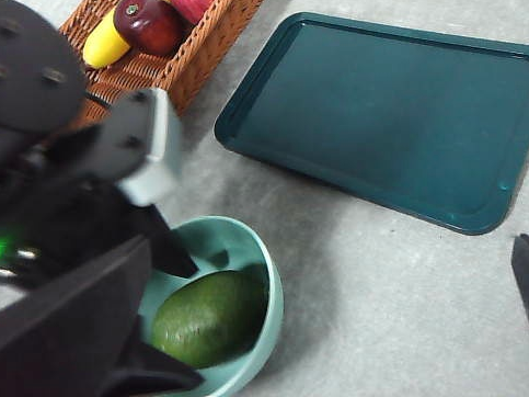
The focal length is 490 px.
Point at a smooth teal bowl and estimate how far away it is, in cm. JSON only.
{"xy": [220, 244], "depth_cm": 35.7}
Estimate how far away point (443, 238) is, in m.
0.340
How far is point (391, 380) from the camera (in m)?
0.305
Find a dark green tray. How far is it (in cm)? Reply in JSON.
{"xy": [413, 120], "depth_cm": 39.5}
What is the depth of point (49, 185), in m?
0.220
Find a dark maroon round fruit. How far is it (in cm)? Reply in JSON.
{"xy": [150, 24], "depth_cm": 48.6}
